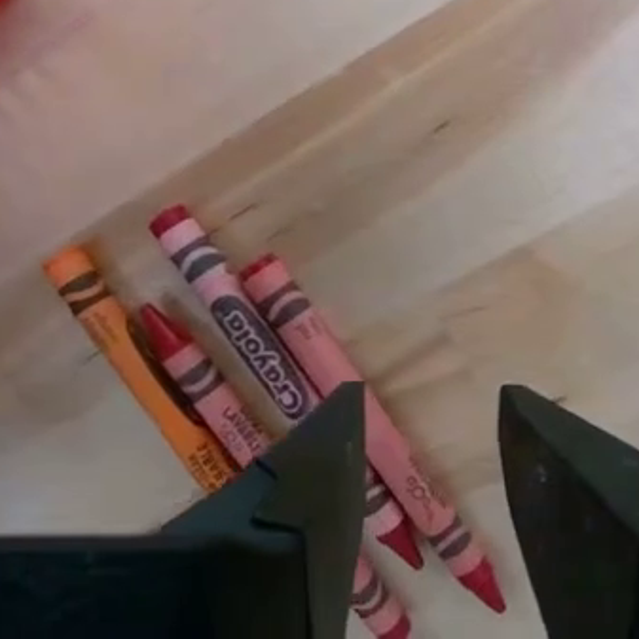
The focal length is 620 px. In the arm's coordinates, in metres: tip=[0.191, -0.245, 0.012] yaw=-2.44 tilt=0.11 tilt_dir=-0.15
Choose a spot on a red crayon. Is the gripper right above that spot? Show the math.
Red crayon: pixel (283, 304)
Spot straight below the gripper: (434, 370)
Error right in the picture: about -0.031 m
Error up in the picture: about 0.014 m
Picture right, in the arm's axes = (cos(yaw), sin(yaw)) = (cos(-2.44), sin(-2.44)) = (-0.764, -0.645)
Picture up, in the arm's axes = (-sin(yaw), cos(yaw)) = (0.645, -0.764)
Move = error right * picture right + error up * picture up = -0.031 * (-0.764, -0.645) + 0.014 * (0.645, -0.764) = (0.033, 0.009) m
New position = tip + move = (0.191, -0.245) + (0.033, 0.009) = (0.224, -0.236) m
Length of the move = sqrt(0.033^2 + 0.009^2) = 0.034 m
Lined up (within 0.02 m)? 0.034 >= 0.02, so no
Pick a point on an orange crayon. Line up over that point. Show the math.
Orange crayon: pixel (73, 272)
Spot straight below the gripper: (434, 370)
Error right in the picture: about -0.076 m
Error up in the picture: about 0.020 m
Picture right, in the arm's axes = (cos(yaw), sin(yaw)) = (cos(-2.44), sin(-2.44)) = (-0.764, -0.645)
Picture up, in the arm's axes = (-sin(yaw), cos(yaw)) = (0.645, -0.764)
Move = error right * picture right + error up * picture up = -0.076 * (-0.764, -0.645) + 0.020 * (0.645, -0.764) = (0.071, 0.034) m
New position = tip + move = (0.191, -0.245) + (0.071, 0.034) = (0.262, -0.211) m
Length of the move = sqrt(0.071^2 + 0.034^2) = 0.079 m
Lined up before moving (within 0.02 m)? 0.079 >= 0.02, so no
